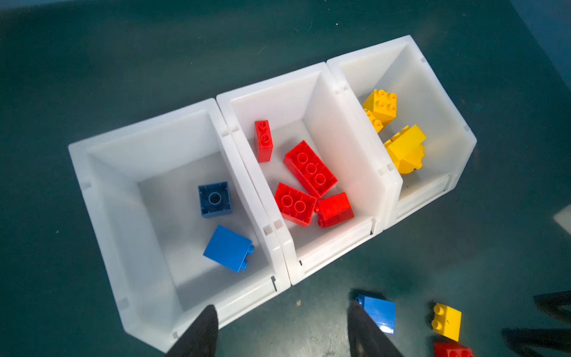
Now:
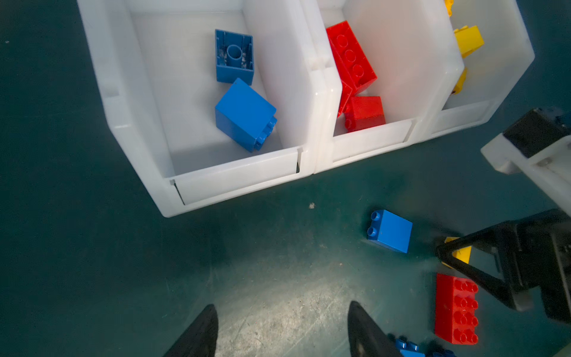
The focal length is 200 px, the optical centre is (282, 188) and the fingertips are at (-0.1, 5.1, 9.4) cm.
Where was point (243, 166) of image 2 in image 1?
[229, 304]
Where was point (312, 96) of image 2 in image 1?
[269, 252]
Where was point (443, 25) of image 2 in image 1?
[377, 150]
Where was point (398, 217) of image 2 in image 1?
[379, 300]
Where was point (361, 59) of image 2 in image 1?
[321, 168]
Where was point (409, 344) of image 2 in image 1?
out of view
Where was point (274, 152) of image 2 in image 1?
[252, 285]
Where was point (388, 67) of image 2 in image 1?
[347, 168]
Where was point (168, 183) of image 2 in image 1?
[172, 337]
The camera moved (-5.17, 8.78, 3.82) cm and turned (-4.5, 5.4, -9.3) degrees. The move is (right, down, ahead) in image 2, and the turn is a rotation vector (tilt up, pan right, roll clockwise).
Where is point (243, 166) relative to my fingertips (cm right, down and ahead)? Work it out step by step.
Same point in image 1: (229, 304)
Lens distortion: small, but non-square pixels can throw off triangulation
Depth by eye ≈ 14.1 cm
Right of the camera = (x - centre x) × depth / focal length = (243 - 282) × 14.1 / 200 = -2.7 cm
Down from the camera = (y - centre y) × depth / focal length = (166 - 188) × 14.1 / 200 = -1.6 cm
From the fingertips = (right, down, depth) - fingertips = (-2.7, -1.6, 14.1) - (-0.1, 5.1, 9.4) = (-2.6, -6.7, 4.7) cm
Between the fingers? no
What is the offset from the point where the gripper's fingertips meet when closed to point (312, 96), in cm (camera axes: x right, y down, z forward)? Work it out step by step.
Same point in image 1: (269, 252)
Lens distortion: small, but non-square pixels can throw off triangulation
Depth by eye ≈ 12.8 cm
Right of the camera ≈ 1.9 cm
Down from the camera ≈ -5.5 cm
From the fingertips = (right, down, depth) - fingertips = (1.9, -5.5, 12.8) - (-0.1, 5.1, 9.4) = (2.0, -10.6, 3.4) cm
Between the fingers? no
